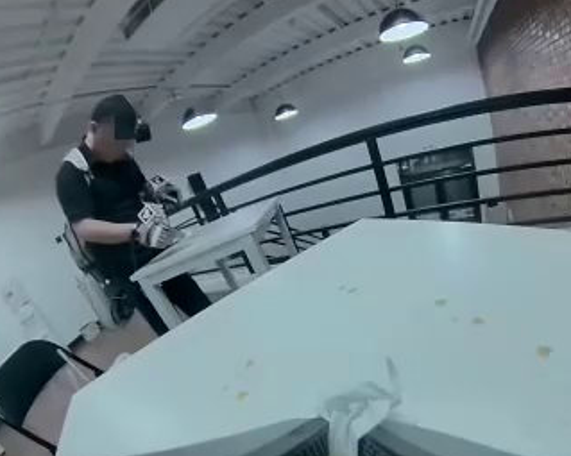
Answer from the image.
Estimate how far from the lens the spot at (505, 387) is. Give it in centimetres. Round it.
Its depth is about 10 cm.
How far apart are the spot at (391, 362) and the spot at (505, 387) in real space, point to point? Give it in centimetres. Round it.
Around 8 cm.
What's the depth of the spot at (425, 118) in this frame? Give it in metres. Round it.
Somewhere near 1.32 m.
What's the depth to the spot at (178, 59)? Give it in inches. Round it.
135 in, roughly.
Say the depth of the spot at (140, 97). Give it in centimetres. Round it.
Around 397 cm.
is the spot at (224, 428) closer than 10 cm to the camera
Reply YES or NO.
NO.
